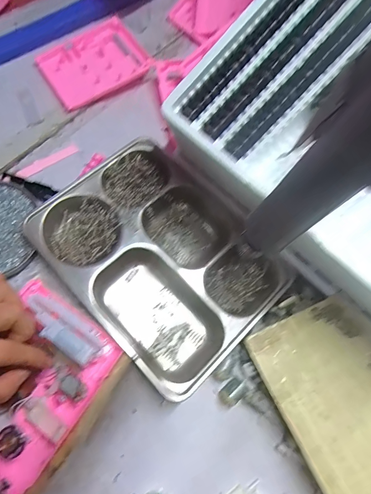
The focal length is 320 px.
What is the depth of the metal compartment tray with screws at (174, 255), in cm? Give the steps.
Edge pixels: (83, 176), (234, 349)
True size: about 29.1 cm
Size in pixels = sqrt((234 - 83)^2 + (349 - 176)^2) = 230 px
Depth = focal length * true size / size in pixels = 320 * 29.1 / 230 = 40.5 cm
